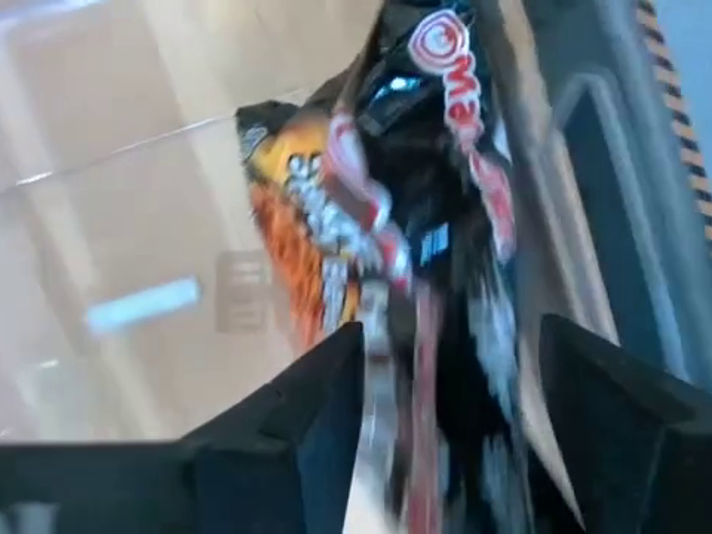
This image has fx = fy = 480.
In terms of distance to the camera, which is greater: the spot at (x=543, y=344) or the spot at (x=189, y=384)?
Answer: the spot at (x=189, y=384)
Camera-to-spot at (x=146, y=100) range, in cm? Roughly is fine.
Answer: 18 centimeters
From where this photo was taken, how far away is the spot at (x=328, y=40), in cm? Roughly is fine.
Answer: 18 centimeters
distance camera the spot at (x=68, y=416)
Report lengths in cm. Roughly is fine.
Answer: 19 centimeters
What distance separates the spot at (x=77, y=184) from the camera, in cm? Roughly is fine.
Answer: 18 centimeters
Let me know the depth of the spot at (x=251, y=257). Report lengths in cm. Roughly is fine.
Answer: 19 centimeters
